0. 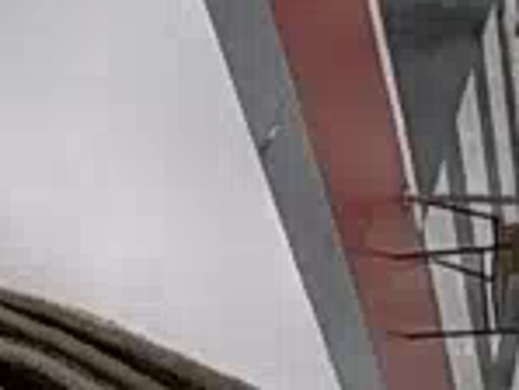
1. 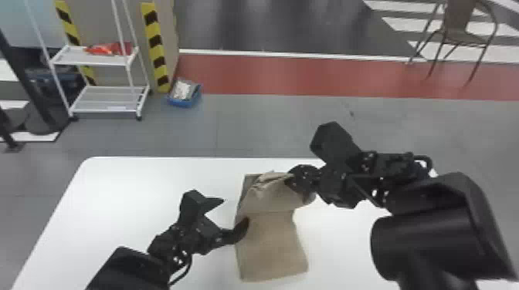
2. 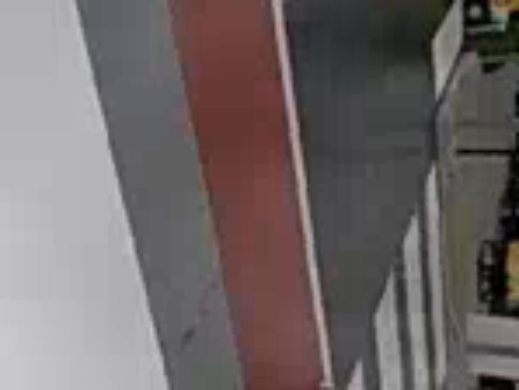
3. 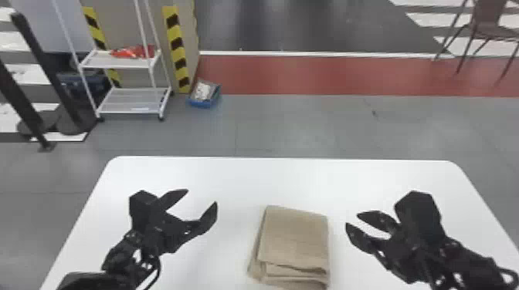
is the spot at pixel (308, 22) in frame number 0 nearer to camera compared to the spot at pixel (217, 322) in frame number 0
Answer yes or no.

no

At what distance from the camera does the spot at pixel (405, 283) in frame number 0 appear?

Close to 3.63 m.

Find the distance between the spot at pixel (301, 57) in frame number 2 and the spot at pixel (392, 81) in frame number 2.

Approximately 1.91 m.

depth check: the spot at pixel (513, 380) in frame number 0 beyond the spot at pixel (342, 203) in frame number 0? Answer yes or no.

yes

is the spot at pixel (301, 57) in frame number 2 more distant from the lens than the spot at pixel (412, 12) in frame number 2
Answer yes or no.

no

